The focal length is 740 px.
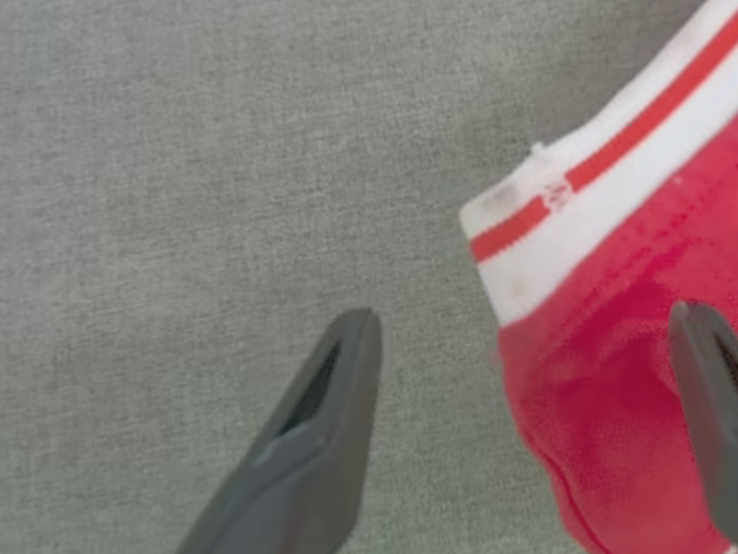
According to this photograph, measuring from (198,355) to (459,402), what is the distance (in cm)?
7.3

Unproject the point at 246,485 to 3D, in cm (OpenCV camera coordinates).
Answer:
(-1.2, 2.0, 7.9)

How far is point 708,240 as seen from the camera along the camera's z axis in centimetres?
13.9

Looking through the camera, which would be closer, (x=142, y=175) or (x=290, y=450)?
(x=290, y=450)

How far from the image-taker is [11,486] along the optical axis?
0.741ft

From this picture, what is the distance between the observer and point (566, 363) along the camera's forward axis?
141 mm

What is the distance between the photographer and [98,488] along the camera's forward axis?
0.716ft

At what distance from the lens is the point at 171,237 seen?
0.753ft

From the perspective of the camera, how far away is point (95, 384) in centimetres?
22.5

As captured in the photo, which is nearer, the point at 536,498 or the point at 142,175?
the point at 536,498

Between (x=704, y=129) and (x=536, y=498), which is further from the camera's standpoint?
(x=536, y=498)

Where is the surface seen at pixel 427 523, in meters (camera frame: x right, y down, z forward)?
(0.015, 0.062, 0.192)

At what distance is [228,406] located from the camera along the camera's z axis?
0.698 ft

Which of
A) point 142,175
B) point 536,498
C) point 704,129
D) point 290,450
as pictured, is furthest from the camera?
point 142,175

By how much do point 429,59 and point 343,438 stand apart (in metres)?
0.16

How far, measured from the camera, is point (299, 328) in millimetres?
212

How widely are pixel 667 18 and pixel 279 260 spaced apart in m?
0.14

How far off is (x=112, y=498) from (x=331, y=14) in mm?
152

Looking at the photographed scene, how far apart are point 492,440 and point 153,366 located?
95 millimetres

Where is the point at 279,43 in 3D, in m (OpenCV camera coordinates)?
(-0.028, -0.073, 0.238)

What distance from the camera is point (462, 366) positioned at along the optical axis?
0.20m

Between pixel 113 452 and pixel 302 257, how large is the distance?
0.232 ft

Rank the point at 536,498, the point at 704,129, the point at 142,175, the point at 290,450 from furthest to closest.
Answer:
1. the point at 142,175
2. the point at 536,498
3. the point at 704,129
4. the point at 290,450
